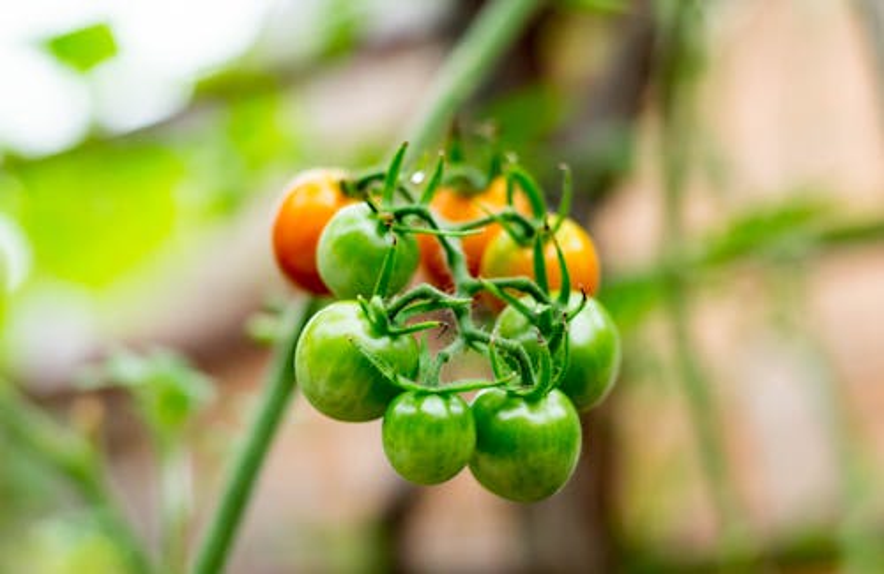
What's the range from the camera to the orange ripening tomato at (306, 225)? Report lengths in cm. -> Looks like 47.5 centimeters.
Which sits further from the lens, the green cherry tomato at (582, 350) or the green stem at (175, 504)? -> It's the green stem.
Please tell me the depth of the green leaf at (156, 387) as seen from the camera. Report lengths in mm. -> Its depth is about 605 millimeters.
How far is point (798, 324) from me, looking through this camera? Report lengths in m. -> Around 0.843 meters.
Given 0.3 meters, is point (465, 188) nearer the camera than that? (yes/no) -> no
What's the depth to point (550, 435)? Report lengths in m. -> It's roughly 0.417 meters from the lens.
